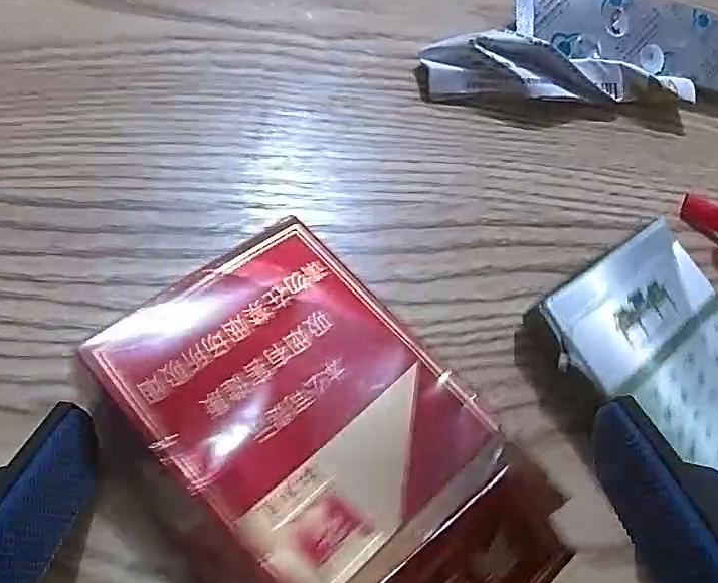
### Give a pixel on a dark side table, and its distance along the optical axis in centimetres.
Dark side table not visible

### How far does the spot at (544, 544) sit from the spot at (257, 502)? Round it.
5 centimetres

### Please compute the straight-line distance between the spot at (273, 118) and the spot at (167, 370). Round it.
9 centimetres

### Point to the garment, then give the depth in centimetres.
Garment not visible

